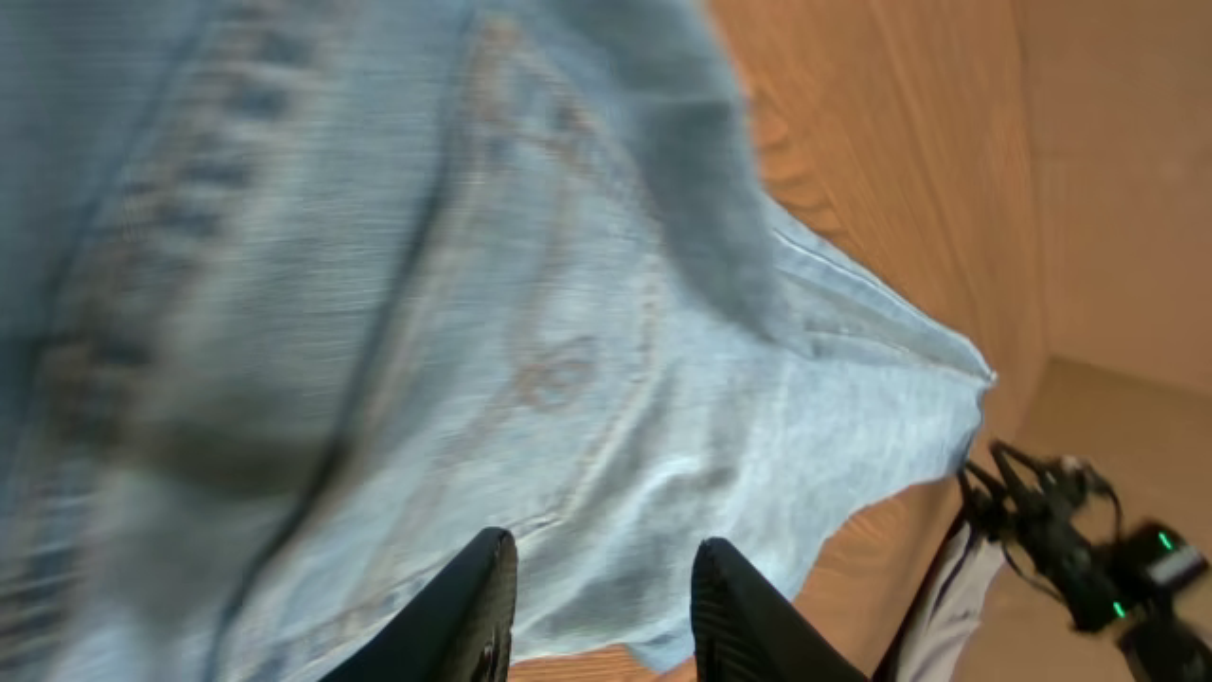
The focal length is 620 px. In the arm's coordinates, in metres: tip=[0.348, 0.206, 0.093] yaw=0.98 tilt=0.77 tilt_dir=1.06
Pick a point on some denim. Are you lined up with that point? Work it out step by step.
Denim: pixel (423, 302)
Where the gripper would land if lowered straight down: (334, 354)
Gap right in the image ~ 0.027 m
Gap up in the image ~ 0.008 m
Image right, in the arm's axes = (cos(yaw), sin(yaw)) = (cos(0.98), sin(0.98)) = (0.557, 0.830)
Image up, in the arm's axes = (-sin(yaw), cos(yaw)) = (-0.830, 0.557)
Move = gap right * image right + gap up * image up = 0.027 * (0.557, 0.830) + 0.008 * (-0.830, 0.557) = (0.008, 0.027) m
Target = tip + move = (0.348, 0.206) + (0.008, 0.027) = (0.356, 0.233) m
Distance to move = sqrt(0.008**2 + 0.027**2) = 0.028 m
Lined up (within 0.02 m)? 0.028 >= 0.02, so no
